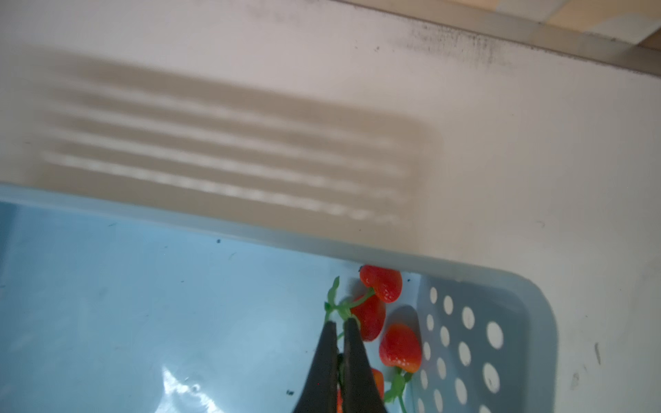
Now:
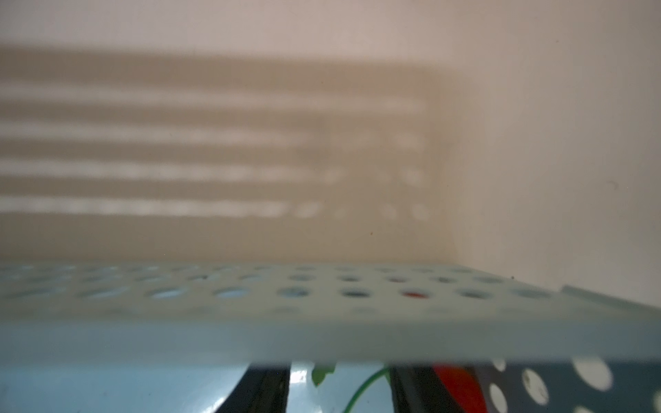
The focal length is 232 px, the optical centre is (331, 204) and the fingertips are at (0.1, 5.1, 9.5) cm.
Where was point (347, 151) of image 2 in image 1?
[346, 169]
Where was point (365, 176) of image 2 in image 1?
[358, 188]
